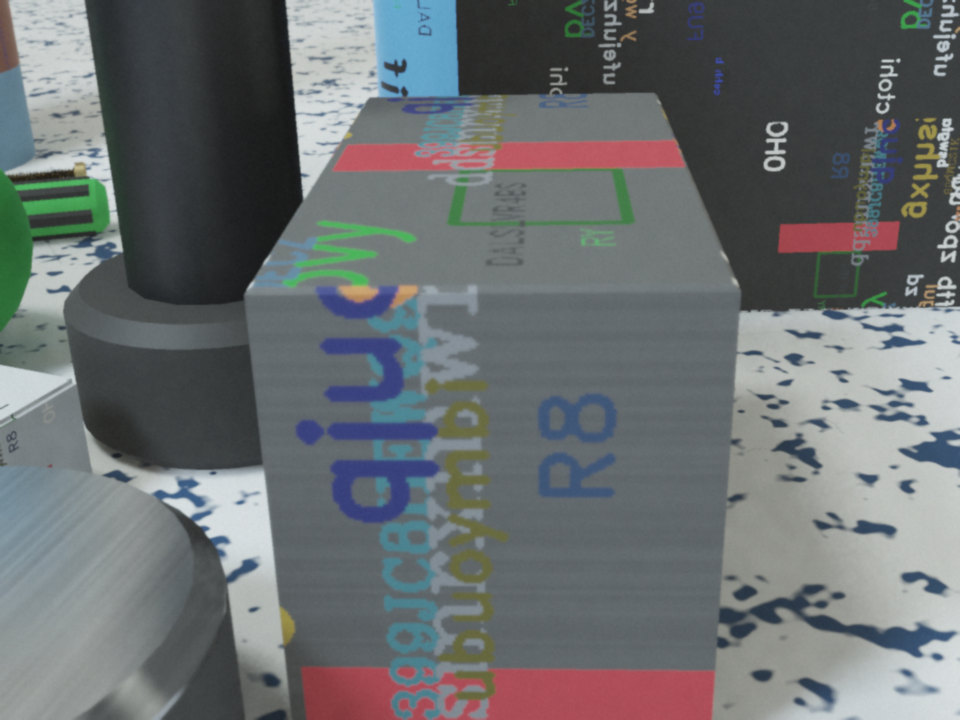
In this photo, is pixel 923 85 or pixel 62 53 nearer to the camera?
pixel 923 85

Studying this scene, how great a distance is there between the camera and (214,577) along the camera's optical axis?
0.561 ft

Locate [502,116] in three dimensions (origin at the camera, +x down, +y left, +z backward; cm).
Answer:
(-4.9, -0.5, -24.1)

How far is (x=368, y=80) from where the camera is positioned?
26.51 inches

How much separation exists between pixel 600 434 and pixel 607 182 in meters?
0.053

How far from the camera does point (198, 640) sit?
0.158m

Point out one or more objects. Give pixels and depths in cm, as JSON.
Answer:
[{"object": "box", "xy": [498, 416], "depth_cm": 15.9}]

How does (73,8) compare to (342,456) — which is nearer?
(342,456)

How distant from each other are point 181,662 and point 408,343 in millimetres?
50

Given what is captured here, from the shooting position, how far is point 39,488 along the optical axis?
7.50 inches

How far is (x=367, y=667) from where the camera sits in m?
0.177

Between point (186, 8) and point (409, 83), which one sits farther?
point (409, 83)

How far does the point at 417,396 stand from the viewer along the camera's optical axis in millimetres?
159

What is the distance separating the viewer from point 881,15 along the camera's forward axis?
31.0 centimetres

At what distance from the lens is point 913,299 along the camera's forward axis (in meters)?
0.342

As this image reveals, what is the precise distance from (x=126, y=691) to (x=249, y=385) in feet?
0.379

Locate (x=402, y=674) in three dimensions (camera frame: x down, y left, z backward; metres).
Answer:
(0.047, 0.011, -0.178)

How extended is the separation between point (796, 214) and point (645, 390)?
191 millimetres
